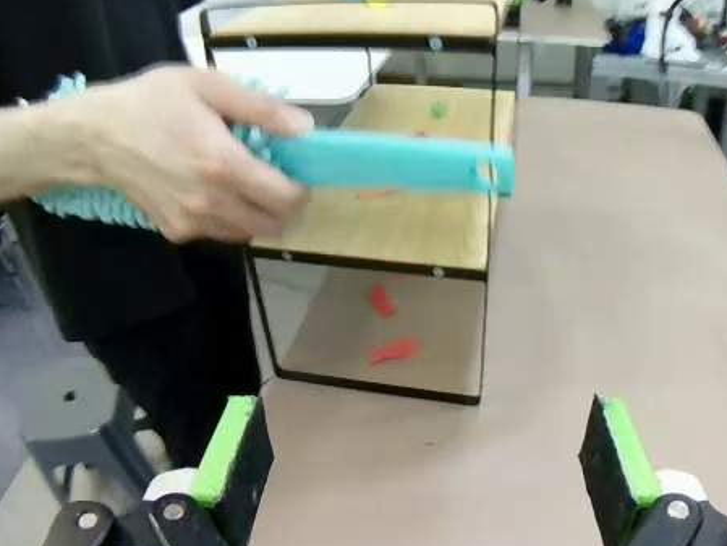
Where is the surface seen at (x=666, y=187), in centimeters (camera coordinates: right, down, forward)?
(47.1, -13.1, 82.5)

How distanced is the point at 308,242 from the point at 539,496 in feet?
0.95

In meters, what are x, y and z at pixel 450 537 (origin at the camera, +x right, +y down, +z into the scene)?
(0.066, 0.212, 0.436)

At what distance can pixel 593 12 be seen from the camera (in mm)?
2187

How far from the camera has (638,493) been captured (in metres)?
0.10

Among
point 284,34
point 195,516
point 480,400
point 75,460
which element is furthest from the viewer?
point 75,460

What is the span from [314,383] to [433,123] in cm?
32.1

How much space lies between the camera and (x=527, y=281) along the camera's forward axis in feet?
2.22

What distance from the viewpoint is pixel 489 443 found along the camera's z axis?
1.655 feet

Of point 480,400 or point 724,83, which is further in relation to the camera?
point 724,83

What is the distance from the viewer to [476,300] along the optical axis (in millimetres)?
662

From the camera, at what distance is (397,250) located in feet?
1.55

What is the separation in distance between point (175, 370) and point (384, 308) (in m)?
0.34

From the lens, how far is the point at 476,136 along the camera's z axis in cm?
63.0

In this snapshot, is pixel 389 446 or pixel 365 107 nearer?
pixel 389 446

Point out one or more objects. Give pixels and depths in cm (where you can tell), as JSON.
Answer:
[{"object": "teal duster", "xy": [387, 157]}, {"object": "desk", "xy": [654, 328], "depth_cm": 59.2}, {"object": "shelf", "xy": [408, 227], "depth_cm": 49.7}]

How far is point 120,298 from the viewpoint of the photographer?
25.76 inches

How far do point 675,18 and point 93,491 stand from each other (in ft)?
7.81
